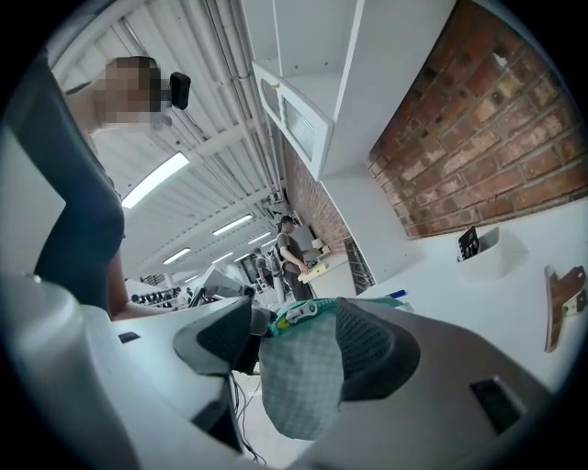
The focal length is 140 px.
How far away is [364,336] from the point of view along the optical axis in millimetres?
60

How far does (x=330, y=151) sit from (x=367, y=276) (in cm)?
115.9

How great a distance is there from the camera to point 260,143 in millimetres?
1753

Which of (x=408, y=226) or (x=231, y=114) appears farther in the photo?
(x=231, y=114)

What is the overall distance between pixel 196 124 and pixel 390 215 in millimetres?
2207

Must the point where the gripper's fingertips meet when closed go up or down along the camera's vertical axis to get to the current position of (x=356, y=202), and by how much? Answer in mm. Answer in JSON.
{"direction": "up", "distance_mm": 188}

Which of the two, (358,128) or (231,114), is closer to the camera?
(358,128)

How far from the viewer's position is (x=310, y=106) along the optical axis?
305mm

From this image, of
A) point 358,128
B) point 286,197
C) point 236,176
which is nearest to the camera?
point 358,128

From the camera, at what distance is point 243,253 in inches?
160.51

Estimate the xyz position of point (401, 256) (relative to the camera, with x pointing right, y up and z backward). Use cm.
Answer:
(47.2, -9.9, -51.2)

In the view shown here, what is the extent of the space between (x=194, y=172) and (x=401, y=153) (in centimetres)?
262.5

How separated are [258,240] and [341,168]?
383.5 cm

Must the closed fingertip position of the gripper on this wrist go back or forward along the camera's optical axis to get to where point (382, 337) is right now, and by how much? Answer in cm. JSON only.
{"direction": "back", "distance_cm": 5.8}

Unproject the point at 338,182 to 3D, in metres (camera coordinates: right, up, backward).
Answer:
(0.196, 0.226, -0.568)

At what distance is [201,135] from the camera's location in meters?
1.43

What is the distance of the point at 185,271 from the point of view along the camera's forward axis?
3.66 metres

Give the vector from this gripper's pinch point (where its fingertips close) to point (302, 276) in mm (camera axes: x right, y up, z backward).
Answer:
(107, -419, -1383)

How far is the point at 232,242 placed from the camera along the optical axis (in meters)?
3.97

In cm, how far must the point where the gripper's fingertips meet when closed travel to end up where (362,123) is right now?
48.1

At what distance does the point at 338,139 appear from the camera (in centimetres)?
36.3

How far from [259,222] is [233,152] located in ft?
7.67

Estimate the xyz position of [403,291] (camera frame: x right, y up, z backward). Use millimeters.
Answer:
(341, -178, -345)

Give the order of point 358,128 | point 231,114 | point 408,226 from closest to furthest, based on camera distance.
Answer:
1. point 358,128
2. point 408,226
3. point 231,114

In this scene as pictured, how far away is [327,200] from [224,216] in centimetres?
295.2

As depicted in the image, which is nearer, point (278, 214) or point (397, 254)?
point (397, 254)

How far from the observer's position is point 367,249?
525mm
